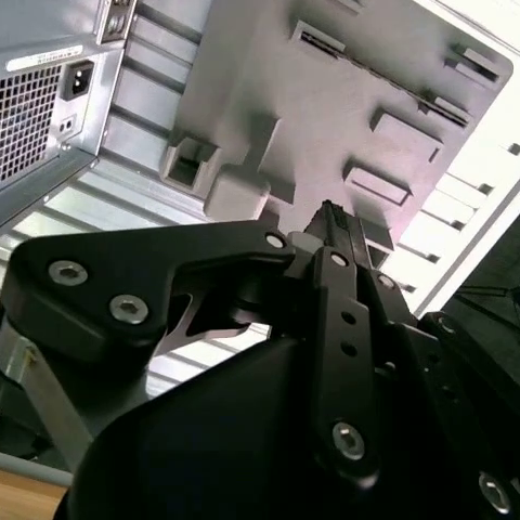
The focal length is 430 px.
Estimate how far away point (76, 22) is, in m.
0.23
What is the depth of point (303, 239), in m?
0.14
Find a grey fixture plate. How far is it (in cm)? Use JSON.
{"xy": [345, 118], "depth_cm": 33.7}
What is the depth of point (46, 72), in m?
0.25
